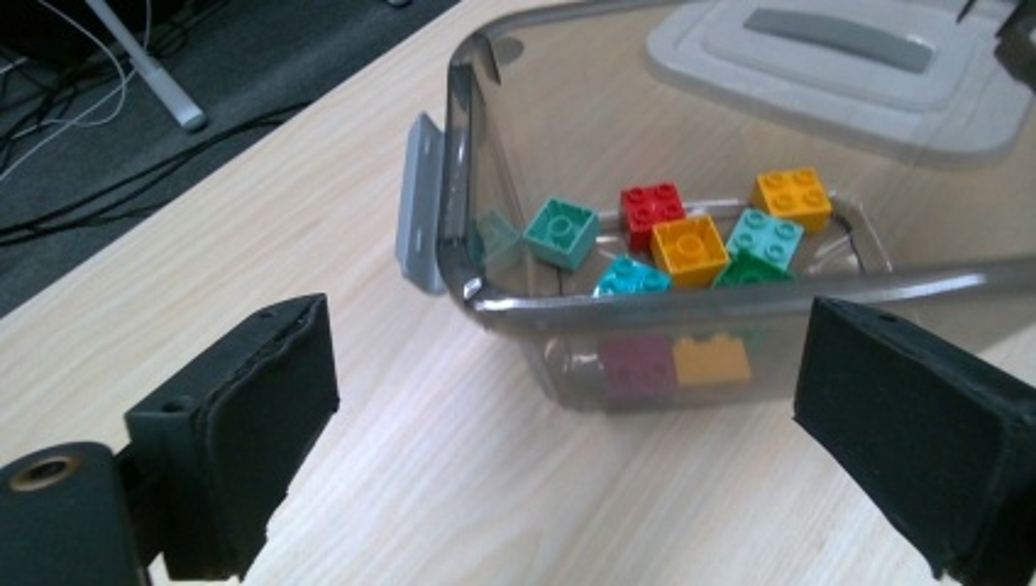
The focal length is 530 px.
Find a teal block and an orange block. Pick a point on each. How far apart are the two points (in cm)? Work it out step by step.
Teal block: pixel (563, 230), depth ~ 30.7 cm
Orange block: pixel (790, 196), depth ~ 29.1 cm
Gap in the image plane ~ 12.5 cm
Depth gap = 30.7 - 29.1 = 1.6 cm
Distance = sqrt(gap in the image plane**2 + depth gap**2) = sqrt(12.5**2 + 1.6**2) = 12.6 cm
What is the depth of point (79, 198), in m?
1.385
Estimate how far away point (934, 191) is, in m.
0.310
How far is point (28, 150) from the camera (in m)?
1.529
